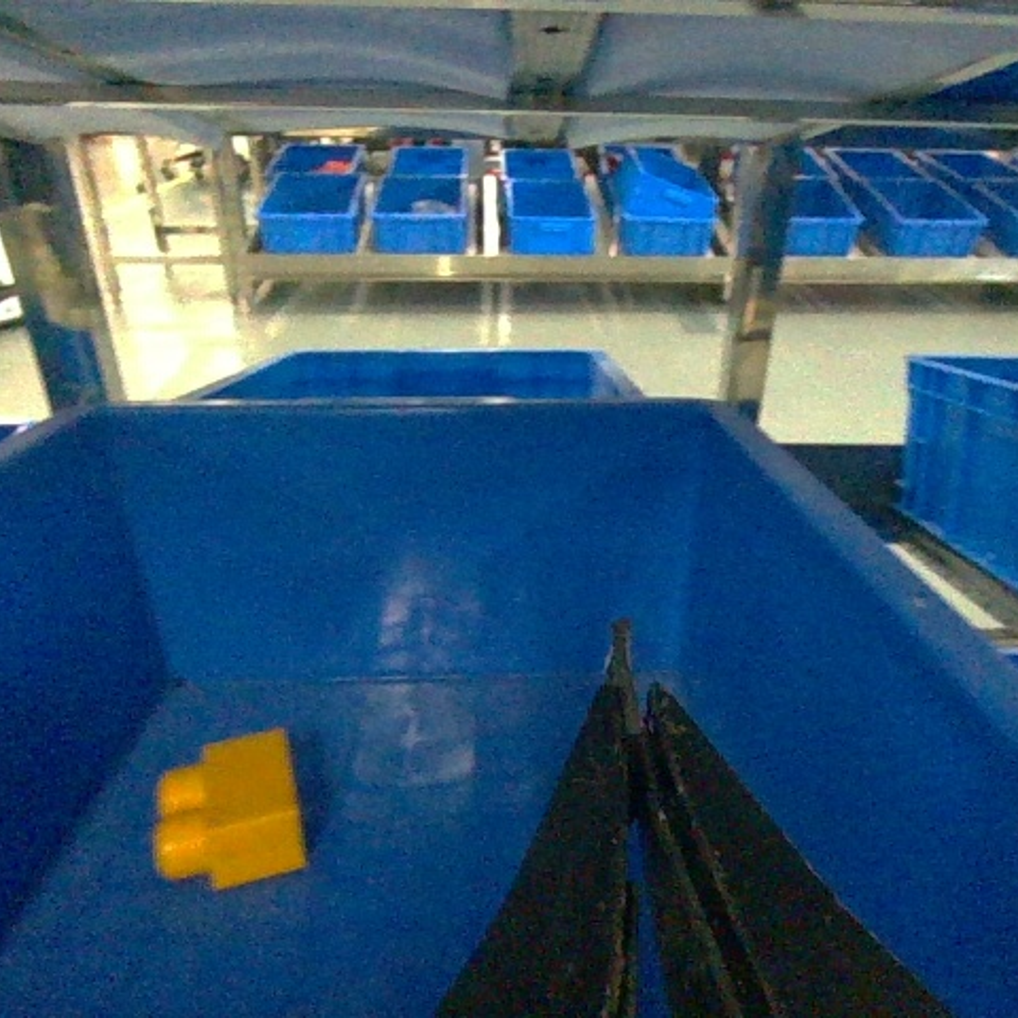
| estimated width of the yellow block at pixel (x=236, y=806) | 6 cm |
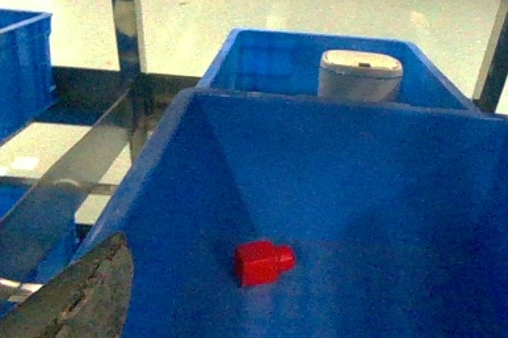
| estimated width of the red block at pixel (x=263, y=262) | 4 cm |
